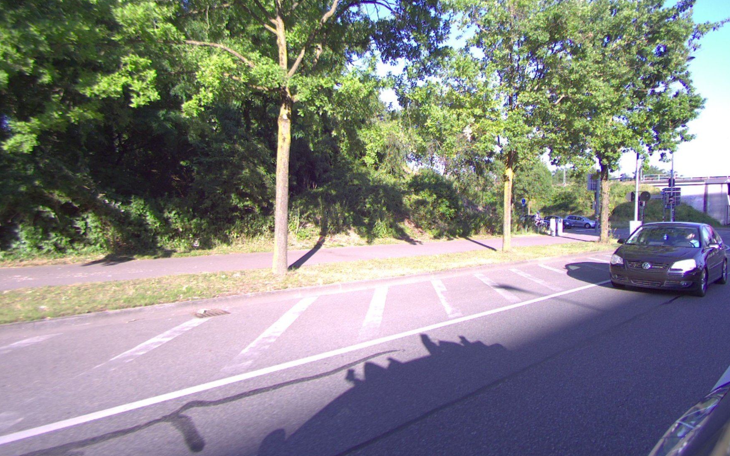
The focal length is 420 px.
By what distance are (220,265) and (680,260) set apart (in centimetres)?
1012

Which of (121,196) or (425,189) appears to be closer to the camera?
(121,196)

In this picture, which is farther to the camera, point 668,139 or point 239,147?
point 668,139

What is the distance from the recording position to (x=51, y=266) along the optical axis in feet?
31.6

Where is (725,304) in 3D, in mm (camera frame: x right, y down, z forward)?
(6252, 1277, 7412)

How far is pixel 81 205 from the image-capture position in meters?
11.5

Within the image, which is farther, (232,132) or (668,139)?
(668,139)

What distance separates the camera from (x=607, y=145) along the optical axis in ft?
73.1

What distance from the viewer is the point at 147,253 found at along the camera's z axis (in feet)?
39.0

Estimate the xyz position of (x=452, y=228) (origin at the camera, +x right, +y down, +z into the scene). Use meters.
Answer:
(4.74, 0.04, 22.80)

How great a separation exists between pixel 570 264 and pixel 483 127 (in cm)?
497

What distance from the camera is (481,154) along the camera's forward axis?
102 ft

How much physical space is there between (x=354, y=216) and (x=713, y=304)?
14.1 meters

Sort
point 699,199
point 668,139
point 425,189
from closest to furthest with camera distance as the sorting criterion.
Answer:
point 668,139, point 425,189, point 699,199

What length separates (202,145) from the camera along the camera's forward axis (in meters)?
14.7

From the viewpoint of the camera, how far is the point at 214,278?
8.76 meters

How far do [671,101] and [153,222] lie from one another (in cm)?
2033

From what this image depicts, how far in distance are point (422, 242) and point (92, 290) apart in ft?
43.5

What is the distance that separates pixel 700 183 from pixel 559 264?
2670 inches

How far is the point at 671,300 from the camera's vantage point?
25.9 feet

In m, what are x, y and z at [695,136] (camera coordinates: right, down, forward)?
(15.83, -4.22, 20.23)

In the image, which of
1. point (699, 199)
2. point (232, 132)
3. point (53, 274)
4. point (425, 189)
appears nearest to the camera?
point (53, 274)

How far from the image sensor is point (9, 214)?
10.7 metres
